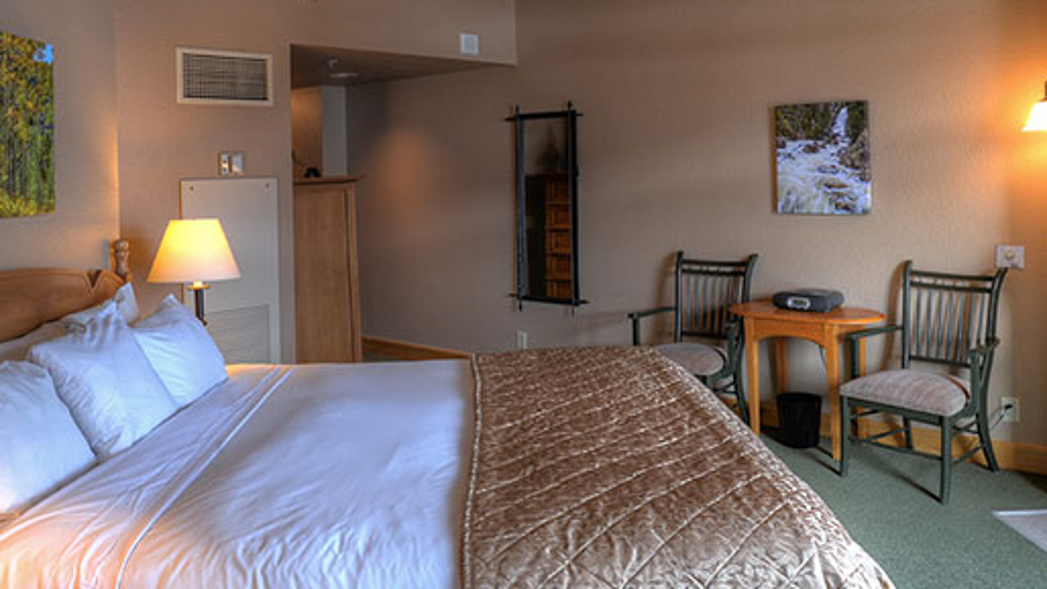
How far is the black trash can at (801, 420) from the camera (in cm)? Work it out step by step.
Edge pixels: (799, 391), (799, 449)
Physical size: about 28.6 cm
Size in the image = 449 - 391 = 58 px
Focal length: about 1170 px
Distance = focal length * physical size / size in the image = 1170 * 28.6 / 58 = 576.9 cm
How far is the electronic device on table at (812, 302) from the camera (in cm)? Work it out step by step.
Edge pixels: (771, 300), (844, 300)
Physical size: about 34.9 cm
Size in the image = 844 - 771 = 73 px
Distance = focal length * physical size / size in the image = 1170 * 34.9 / 73 = 559.4 cm
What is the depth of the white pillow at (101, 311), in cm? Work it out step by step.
Edge pixels: (65, 329), (134, 291)
Physical size: about 27.7 cm
Size in the image = sqrt((134 - 65)^2 + (329 - 291)^2) = 79 px
Distance = focal length * physical size / size in the image = 1170 * 27.7 / 79 = 410.2 cm
